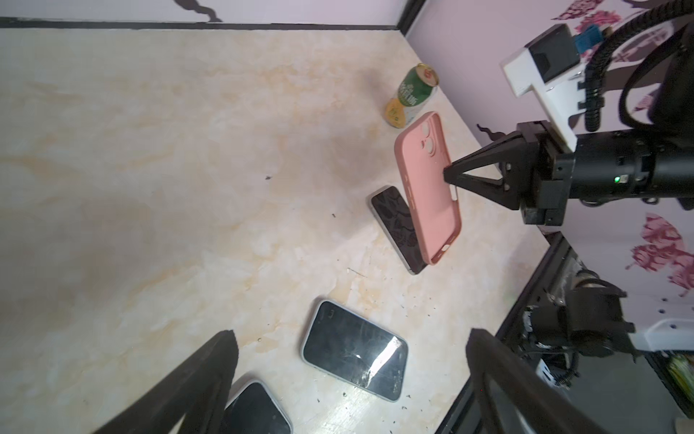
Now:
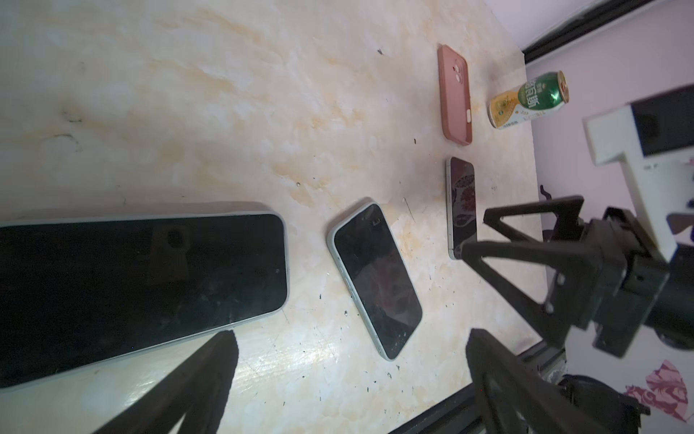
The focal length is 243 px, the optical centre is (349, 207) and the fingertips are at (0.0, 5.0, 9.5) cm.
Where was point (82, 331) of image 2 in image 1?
out of view
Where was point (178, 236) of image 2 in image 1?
out of view
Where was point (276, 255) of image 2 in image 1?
[267, 408]
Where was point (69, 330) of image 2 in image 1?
out of view
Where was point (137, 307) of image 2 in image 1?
out of view
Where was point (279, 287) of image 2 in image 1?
[281, 426]
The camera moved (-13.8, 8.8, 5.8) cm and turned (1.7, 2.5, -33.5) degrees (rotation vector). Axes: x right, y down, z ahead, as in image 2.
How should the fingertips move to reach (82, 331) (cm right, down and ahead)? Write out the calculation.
In image 1: out of view, so can't triangulate
Depth ≈ 12.6 cm
Right of the camera ≈ -13.9 cm
Down from the camera ≈ 6.0 cm
From the fingertips = (right, down, depth) - fingertips = (-13.9, 6.0, 12.6) - (0.0, 5.0, 9.5) = (-13.9, 1.0, 3.1) cm
Would the fingertips close on that exact spot? no
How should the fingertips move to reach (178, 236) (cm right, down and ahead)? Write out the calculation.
In image 1: out of view, so can't triangulate
Depth ≈ 15.4 cm
Right of the camera = (x - centre x) * depth / focal length = (178 - 349) * 15.4 / 243 = -10.8 cm
Down from the camera = (y - centre y) * depth / focal length = (236 - 207) * 15.4 / 243 = 1.8 cm
From the fingertips = (right, down, depth) - fingertips = (-10.8, 1.8, 15.4) - (0.0, 5.0, 9.5) = (-10.8, -3.2, 5.9) cm
Would the fingertips close on that exact spot? no
